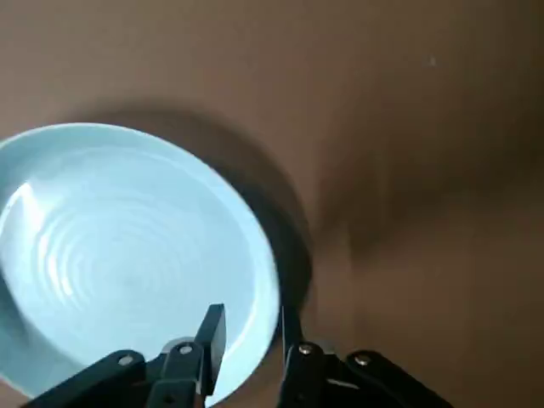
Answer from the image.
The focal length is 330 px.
Operator: Left or right of the gripper: the blue plate located at 128,246?
Robot: left
Operator: camera view, up or down, to get the fingers pointed at the blue plate located at 128,246
Robot: up
Operator: what's the forward distance to the blue plate located at 128,246 from the fingertips along the approach axis
Robot: approximately 4 centimetres
